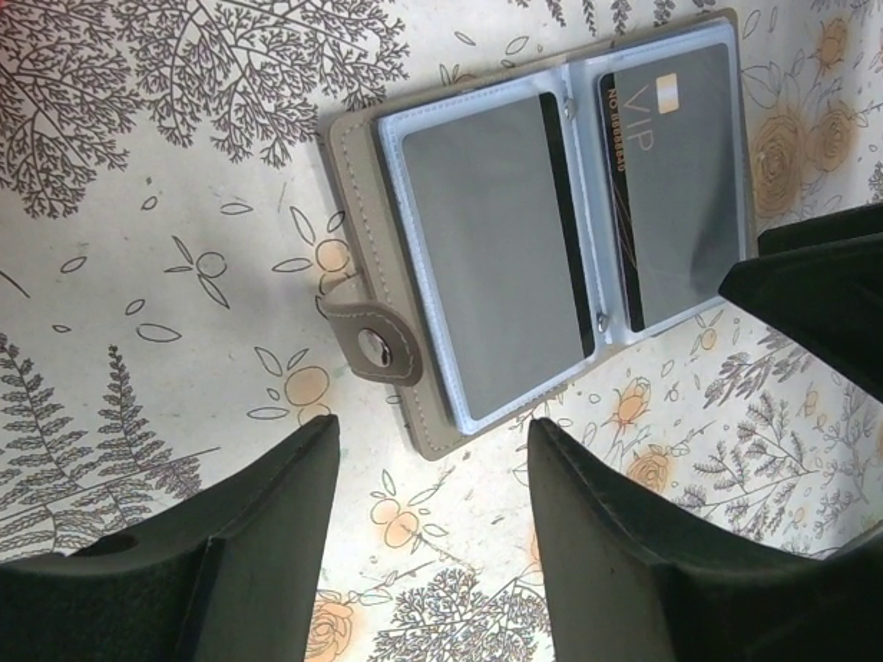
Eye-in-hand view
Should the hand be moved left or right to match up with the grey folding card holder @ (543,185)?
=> Right.
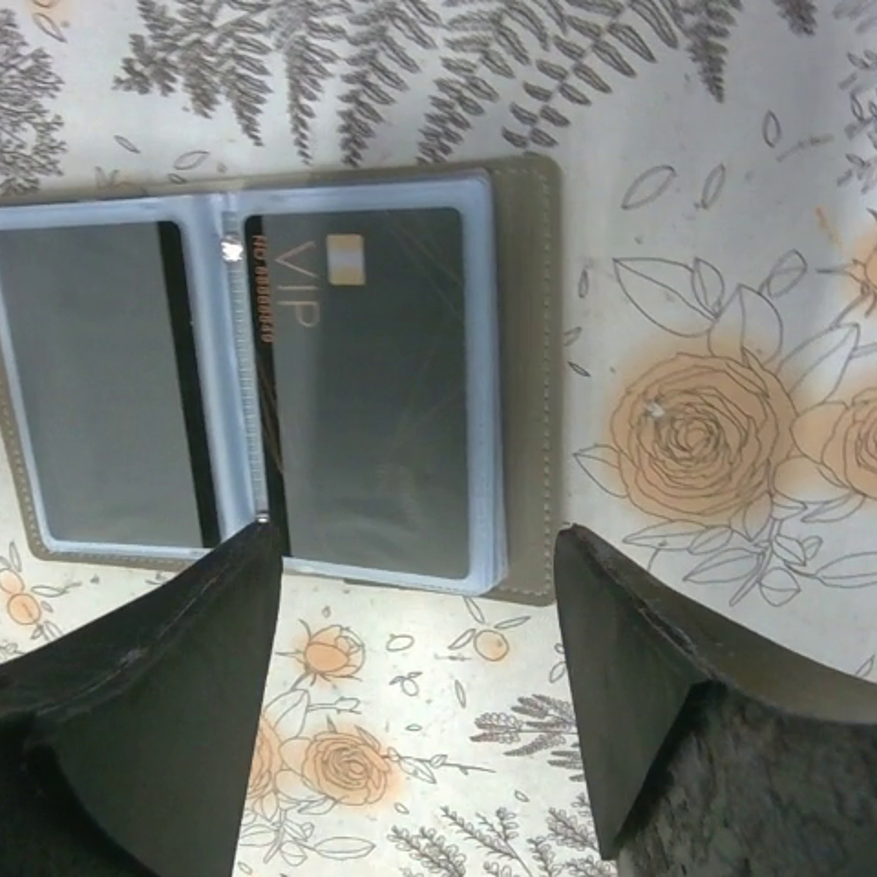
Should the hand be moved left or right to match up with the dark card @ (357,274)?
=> Left.
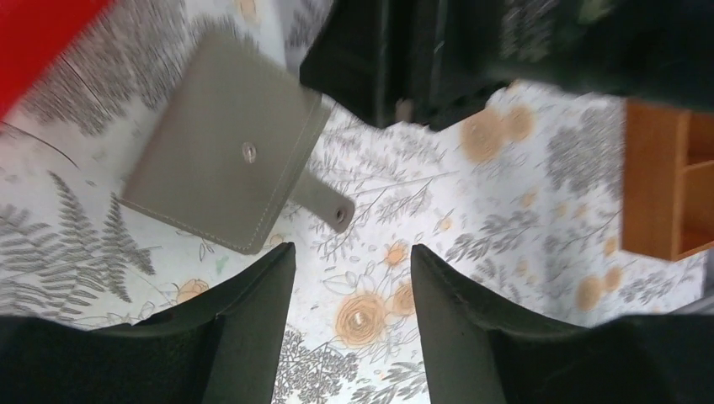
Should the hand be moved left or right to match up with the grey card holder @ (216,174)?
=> Left.
